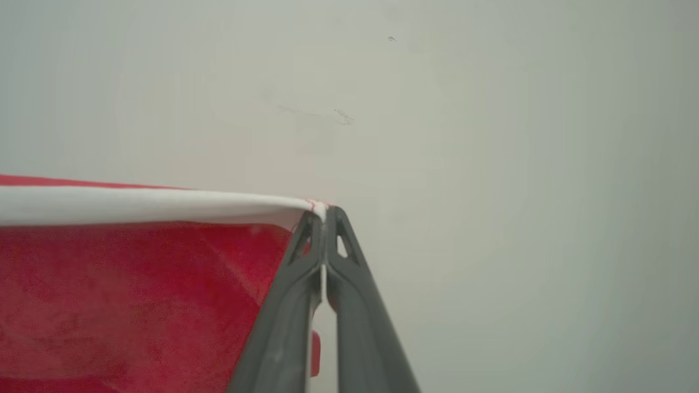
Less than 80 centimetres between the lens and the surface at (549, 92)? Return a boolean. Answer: true
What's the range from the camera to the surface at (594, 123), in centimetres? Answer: Maybe 42.5 centimetres.
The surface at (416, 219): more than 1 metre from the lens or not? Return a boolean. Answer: false
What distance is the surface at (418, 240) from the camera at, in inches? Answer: The surface at (418, 240) sits about 17.3 inches away.
